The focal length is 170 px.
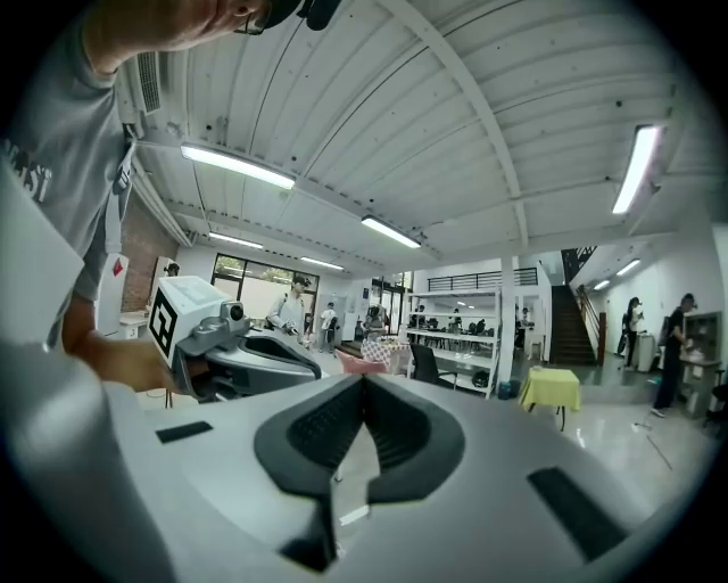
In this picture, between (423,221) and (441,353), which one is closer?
(423,221)

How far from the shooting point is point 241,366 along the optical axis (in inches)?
5.03

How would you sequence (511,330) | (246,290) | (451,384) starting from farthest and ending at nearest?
(246,290), (511,330), (451,384)

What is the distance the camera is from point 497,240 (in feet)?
9.164

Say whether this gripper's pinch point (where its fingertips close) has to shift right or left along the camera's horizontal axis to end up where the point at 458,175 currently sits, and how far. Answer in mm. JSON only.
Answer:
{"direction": "right", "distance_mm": 1069}

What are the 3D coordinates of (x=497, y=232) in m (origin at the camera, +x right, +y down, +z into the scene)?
(2.374, -1.031, 2.529)

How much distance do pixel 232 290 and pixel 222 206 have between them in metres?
3.012

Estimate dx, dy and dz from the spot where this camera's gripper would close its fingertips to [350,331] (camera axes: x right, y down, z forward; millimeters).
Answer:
(-456, 1386, 5801)

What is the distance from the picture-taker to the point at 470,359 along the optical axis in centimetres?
271.1

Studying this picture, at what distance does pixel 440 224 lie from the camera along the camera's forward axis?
2252 mm

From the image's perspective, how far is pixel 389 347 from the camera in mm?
2951

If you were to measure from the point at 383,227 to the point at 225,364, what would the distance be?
2.332m

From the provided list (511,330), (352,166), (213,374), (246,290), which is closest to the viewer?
(213,374)

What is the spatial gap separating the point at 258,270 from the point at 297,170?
4.291 metres

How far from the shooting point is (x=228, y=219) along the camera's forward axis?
2.834 meters

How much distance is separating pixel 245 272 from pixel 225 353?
5.938 metres

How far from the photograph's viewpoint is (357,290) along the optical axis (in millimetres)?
6071

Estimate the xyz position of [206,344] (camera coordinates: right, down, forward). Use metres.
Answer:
(-0.149, 0.051, 0.125)

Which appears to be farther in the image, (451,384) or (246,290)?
(246,290)

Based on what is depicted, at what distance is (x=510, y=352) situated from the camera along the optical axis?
242.3 centimetres

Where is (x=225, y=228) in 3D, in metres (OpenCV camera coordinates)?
(-3.068, -1.387, 3.093)

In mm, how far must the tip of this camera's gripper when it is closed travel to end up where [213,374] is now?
149

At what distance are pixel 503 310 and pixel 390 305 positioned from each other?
3.495 metres

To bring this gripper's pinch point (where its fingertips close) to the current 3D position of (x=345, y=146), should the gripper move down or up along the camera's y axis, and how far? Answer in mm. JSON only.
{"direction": "up", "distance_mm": 1486}

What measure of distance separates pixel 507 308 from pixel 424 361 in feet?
6.623

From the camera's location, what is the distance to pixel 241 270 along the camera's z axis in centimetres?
474.2

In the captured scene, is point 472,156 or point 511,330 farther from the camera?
point 511,330
